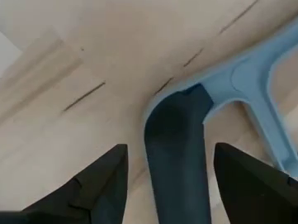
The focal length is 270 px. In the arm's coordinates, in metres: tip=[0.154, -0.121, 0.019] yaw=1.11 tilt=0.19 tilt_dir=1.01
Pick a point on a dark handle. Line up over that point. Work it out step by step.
Dark handle: pixel (178, 166)
Spot straight below the gripper: (165, 144)
Offset right in the picture ≈ 0.006 m
Offset up in the picture ≈ -0.012 m
Picture right, in the arm's axes = (cos(yaw), sin(yaw)) = (cos(1.11), sin(1.11)) = (0.445, 0.896)
Picture up, in the arm's axes = (-sin(yaw), cos(yaw)) = (-0.896, 0.445)
Move = offset right × picture right + offset up × picture up = 0.006 × (0.445, 0.896) + (-0.012) × (-0.896, 0.445) = (0.013, 0.000) m
Goal = tip + move = (0.154, -0.121) + (0.013, 0.000) = (0.167, -0.121) m
Length of the move = √(0.013² + 0.000²) = 0.013 m
Lined up to begin with (within 0.02 m)? 0.013 < 0.02, so yes
